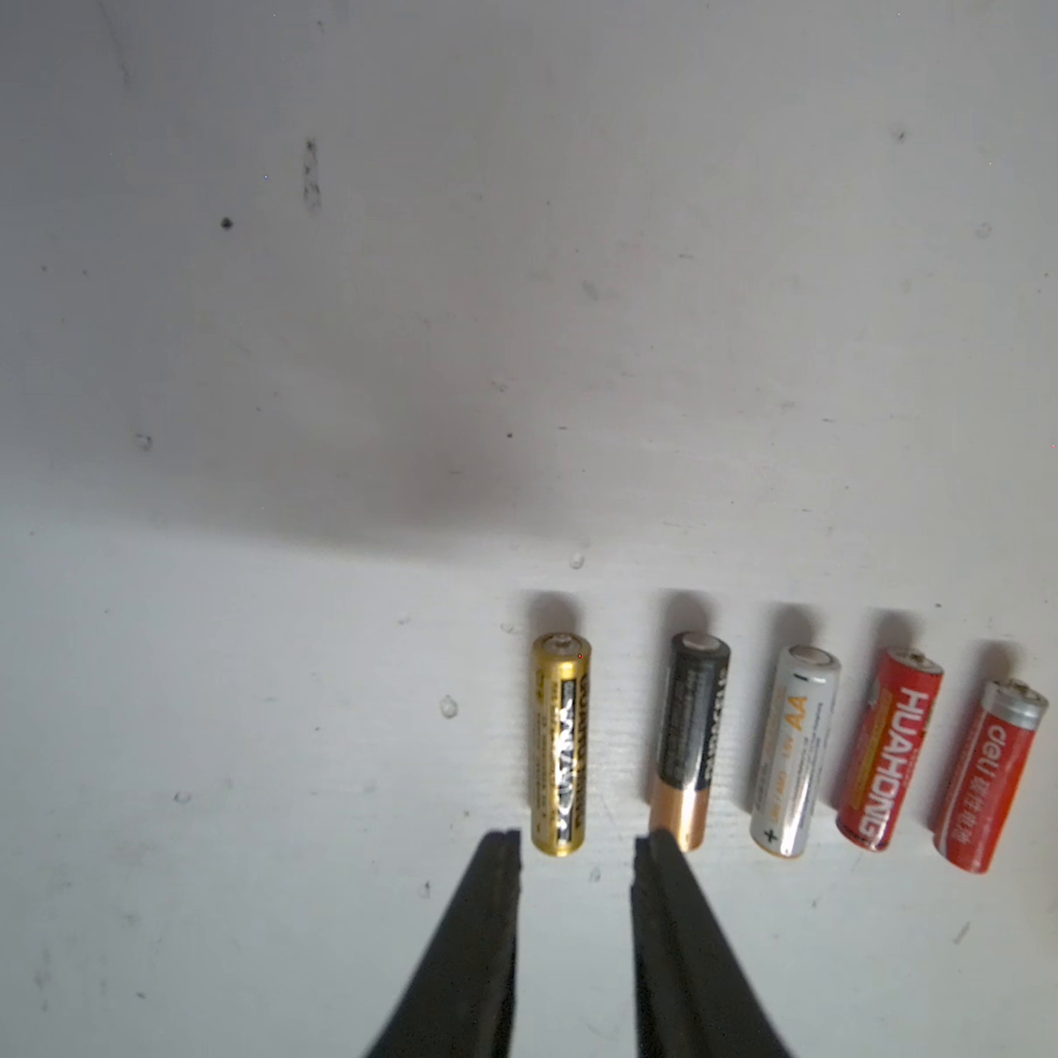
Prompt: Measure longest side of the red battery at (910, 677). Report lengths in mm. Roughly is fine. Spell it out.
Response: Forty-nine millimetres.

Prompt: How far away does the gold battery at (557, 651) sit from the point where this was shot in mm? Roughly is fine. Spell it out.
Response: One hundred thirty millimetres.

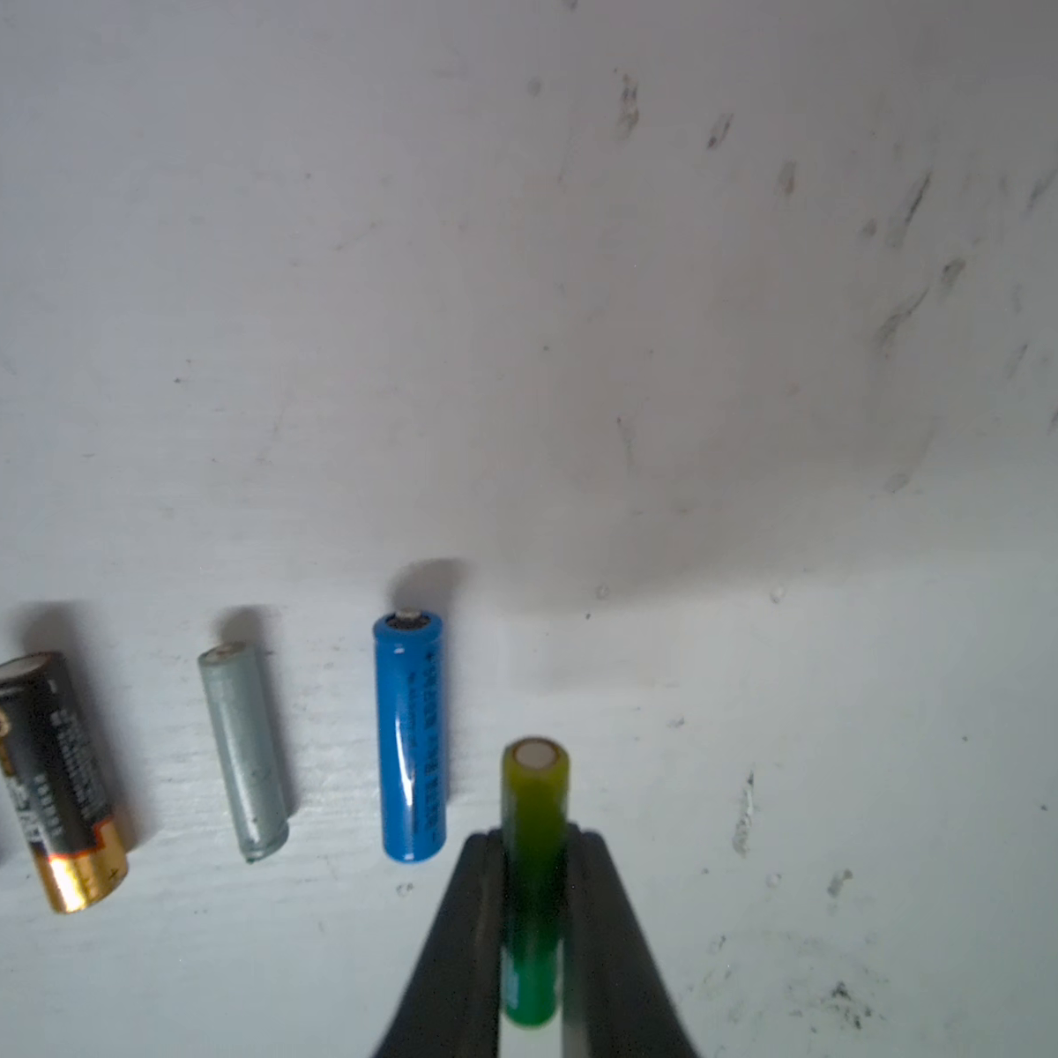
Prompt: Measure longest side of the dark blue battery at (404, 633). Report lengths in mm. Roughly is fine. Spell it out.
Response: Fifty millimetres.

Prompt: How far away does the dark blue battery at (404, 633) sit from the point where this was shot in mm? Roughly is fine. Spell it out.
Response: One hundred fifteen millimetres.

